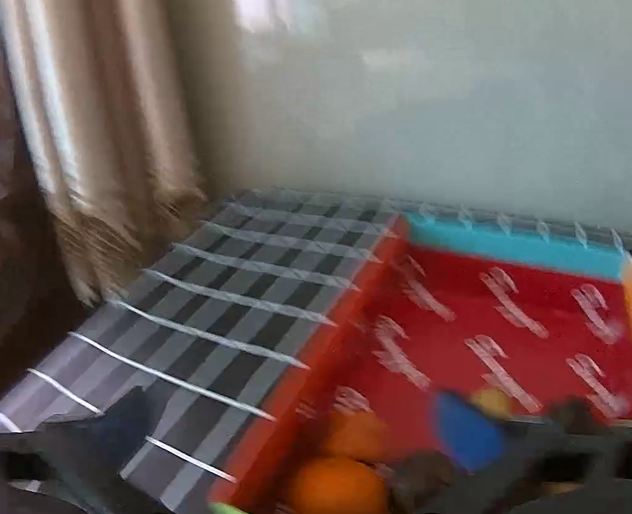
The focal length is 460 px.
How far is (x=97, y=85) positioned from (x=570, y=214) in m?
0.552

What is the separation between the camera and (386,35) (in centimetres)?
43.4

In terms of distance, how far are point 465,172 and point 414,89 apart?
10.0cm

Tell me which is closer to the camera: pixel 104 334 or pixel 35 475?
pixel 35 475

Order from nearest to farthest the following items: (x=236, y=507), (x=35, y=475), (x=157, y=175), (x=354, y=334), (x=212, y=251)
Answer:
(x=35, y=475)
(x=236, y=507)
(x=354, y=334)
(x=212, y=251)
(x=157, y=175)

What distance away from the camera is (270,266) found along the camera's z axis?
0.399 m

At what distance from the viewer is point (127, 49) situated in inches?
19.23

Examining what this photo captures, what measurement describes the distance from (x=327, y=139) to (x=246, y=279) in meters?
0.217

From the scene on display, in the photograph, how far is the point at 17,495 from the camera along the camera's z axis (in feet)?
0.186

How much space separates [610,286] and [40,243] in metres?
0.693

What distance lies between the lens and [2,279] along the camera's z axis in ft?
2.000

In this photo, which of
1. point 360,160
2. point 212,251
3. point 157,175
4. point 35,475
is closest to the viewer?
point 35,475

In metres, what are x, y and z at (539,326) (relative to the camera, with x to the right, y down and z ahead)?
(0.154, 0.046, 0.291)

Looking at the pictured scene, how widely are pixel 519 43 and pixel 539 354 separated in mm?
291

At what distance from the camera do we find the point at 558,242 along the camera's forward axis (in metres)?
0.282

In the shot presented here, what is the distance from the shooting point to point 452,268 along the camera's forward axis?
323mm

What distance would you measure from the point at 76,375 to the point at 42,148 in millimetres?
349

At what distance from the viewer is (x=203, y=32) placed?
0.522 metres

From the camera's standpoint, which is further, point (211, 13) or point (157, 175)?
point (157, 175)

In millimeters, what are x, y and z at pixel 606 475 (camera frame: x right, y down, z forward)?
(55, 39, 67)

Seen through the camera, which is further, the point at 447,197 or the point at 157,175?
the point at 157,175

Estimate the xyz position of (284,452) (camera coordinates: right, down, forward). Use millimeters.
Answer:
(-13, 85, 189)

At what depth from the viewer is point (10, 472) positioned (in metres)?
0.072
